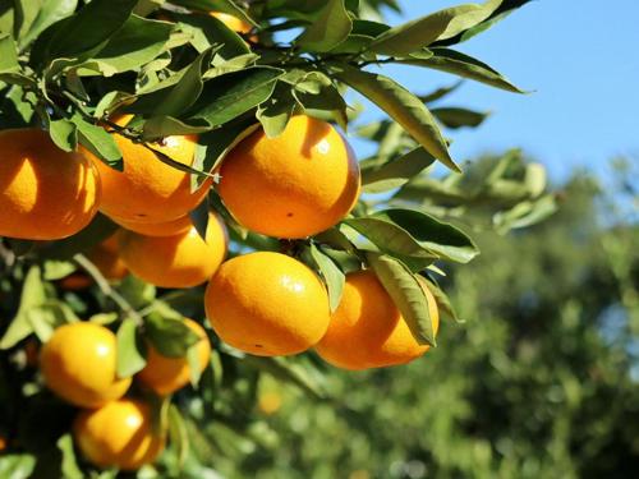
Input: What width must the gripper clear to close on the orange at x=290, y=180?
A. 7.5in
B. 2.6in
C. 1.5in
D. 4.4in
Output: B
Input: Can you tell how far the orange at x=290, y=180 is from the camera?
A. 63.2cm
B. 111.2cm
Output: A
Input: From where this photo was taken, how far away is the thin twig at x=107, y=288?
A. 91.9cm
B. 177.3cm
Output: A
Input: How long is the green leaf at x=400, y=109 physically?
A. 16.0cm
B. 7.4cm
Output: B
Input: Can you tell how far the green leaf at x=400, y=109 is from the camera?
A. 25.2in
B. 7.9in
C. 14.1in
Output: A
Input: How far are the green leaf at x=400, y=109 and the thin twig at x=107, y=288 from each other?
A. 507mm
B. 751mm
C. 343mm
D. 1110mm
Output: C
